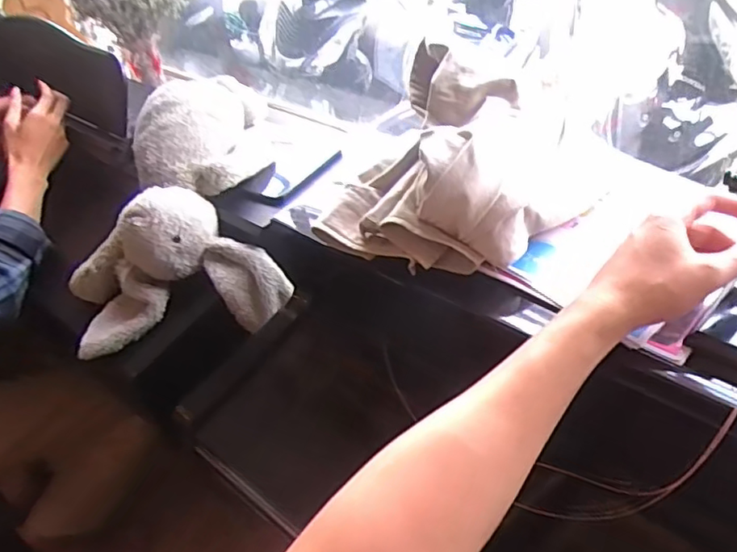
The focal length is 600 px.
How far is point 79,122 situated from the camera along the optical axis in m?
1.06

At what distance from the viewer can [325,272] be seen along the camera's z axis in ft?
2.22

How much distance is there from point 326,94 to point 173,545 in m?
1.78

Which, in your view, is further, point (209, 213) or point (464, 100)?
point (209, 213)

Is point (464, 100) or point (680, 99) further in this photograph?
point (680, 99)

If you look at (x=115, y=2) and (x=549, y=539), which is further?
(x=115, y=2)

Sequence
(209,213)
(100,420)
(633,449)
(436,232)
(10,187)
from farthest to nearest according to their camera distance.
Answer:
(100,420) → (10,187) → (209,213) → (633,449) → (436,232)

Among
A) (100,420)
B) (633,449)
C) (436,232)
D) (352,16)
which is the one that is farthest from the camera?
(352,16)

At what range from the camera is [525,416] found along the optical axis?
14.25 inches

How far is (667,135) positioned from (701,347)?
1.07 metres

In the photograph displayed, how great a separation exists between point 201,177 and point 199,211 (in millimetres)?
54

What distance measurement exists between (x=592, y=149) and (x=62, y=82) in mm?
925

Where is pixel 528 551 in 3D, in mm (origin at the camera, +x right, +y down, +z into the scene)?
(144, 248, 529)

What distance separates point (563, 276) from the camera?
0.54 metres

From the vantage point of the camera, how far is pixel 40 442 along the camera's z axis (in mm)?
1169

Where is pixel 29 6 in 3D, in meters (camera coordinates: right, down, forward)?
(-0.943, -0.754, 1.758)

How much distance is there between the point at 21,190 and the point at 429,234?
82.4 cm

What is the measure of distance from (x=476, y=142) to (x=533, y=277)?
129 mm

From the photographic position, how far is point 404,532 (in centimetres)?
32.6

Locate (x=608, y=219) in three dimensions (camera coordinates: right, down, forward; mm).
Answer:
(227, -53, 548)

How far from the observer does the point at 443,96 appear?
1.746 feet

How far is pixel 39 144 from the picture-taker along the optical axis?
3.463 feet

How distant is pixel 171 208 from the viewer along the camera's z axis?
2.465 feet
